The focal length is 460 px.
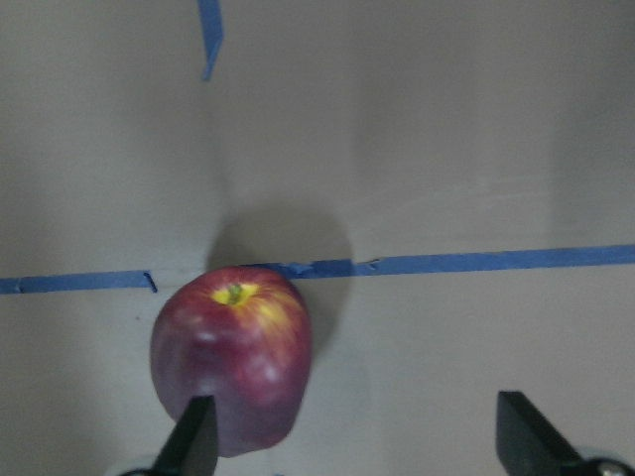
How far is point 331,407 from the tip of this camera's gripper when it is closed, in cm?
11.4

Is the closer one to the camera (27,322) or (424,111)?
(424,111)

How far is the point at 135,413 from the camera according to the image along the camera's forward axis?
11.17 inches

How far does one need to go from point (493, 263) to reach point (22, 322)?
0.268m

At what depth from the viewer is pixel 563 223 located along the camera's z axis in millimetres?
221

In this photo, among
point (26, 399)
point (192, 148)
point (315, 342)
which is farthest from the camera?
point (26, 399)

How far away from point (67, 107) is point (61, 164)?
0.030 metres

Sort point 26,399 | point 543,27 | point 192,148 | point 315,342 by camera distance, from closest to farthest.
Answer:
1. point 543,27
2. point 192,148
3. point 315,342
4. point 26,399

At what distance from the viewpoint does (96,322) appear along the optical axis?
10.47 inches

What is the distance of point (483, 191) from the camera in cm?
22.0

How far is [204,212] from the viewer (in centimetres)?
23.8

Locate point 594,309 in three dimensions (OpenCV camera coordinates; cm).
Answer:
(13.9, 3.6, 23.2)

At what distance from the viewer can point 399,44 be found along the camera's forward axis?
8.04 inches

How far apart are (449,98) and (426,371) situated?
5.65 inches

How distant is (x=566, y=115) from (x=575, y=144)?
14 mm

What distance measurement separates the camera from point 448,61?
0.670ft

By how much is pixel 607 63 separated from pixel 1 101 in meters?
0.287

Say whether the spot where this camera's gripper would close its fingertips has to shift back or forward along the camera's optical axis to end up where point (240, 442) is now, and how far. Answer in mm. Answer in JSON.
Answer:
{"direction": "forward", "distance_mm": 50}

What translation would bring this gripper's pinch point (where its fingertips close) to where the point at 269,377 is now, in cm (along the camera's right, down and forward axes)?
(-3.3, 0.2, 3.7)

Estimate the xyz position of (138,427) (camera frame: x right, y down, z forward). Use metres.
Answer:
(-0.113, 0.118, 0.287)

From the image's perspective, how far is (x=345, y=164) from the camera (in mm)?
223

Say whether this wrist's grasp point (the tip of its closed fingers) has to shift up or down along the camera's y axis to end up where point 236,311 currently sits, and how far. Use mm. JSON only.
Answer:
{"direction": "up", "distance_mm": 26}

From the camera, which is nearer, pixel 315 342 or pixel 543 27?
pixel 543 27

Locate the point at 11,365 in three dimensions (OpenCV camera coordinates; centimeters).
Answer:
(-19.0, 7.9, 28.3)

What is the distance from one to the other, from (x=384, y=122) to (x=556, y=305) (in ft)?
0.418

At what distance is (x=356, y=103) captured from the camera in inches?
8.41

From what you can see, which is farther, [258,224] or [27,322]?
[27,322]
